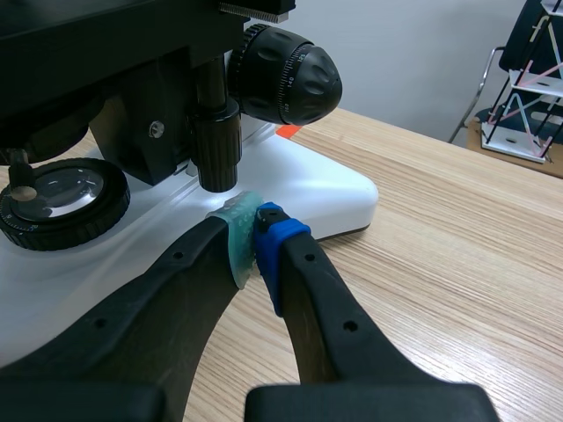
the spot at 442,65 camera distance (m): 1.12
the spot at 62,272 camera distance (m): 0.17
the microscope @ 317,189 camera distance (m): 0.26
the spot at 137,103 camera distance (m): 0.17
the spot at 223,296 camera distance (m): 0.11
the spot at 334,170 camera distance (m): 0.28
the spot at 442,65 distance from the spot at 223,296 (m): 1.24
